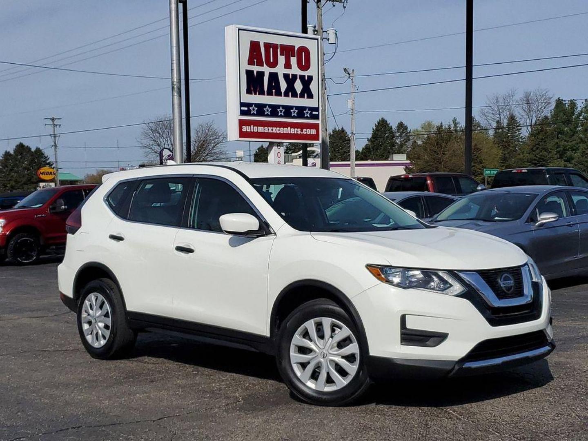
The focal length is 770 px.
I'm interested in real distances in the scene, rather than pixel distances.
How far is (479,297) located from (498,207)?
21.7 feet

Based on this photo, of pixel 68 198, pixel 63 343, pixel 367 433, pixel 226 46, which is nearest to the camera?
pixel 367 433

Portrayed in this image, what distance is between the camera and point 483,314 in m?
5.02

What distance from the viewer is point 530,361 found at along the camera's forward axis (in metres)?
5.27

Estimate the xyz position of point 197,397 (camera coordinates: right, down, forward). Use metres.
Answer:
(-0.73, 1.34, 5.82)

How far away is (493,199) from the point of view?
11586 millimetres

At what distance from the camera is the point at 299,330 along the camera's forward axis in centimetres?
546

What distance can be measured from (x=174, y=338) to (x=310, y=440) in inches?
157

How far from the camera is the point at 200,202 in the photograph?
651 cm

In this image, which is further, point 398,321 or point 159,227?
point 159,227

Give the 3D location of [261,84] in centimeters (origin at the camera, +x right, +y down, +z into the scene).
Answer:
(-68, -281, 1591)

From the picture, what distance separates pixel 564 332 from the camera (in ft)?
26.2

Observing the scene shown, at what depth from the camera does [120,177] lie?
297 inches

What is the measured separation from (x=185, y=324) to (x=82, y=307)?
1585 mm

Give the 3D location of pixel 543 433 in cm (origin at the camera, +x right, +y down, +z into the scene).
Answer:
(155, 132, 479)

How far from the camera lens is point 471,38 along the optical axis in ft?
81.8

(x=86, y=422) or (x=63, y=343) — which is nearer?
(x=86, y=422)

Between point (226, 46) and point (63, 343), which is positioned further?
point (226, 46)

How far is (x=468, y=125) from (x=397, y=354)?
67.7 ft

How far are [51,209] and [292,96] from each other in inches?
262

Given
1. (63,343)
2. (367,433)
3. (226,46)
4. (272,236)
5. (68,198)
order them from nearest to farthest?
(367,433) → (272,236) → (63,343) → (226,46) → (68,198)

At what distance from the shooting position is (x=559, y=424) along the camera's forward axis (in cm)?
495

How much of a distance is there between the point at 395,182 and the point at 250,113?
7241mm
